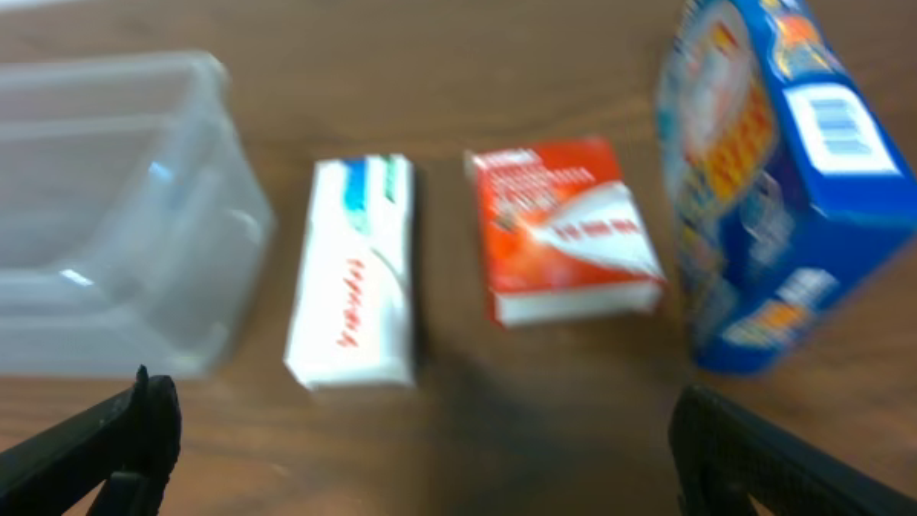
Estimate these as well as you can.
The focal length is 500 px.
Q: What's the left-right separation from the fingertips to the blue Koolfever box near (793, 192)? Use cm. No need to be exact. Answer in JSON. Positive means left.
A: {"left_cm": -10}
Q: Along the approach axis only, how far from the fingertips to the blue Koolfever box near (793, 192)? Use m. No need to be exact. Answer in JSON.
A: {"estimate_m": 0.06}
